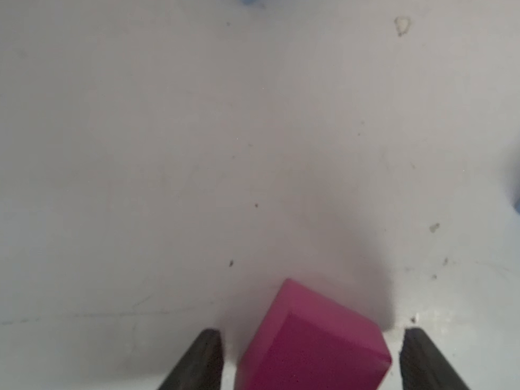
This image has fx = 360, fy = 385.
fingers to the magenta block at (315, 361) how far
Roughly 13 mm.

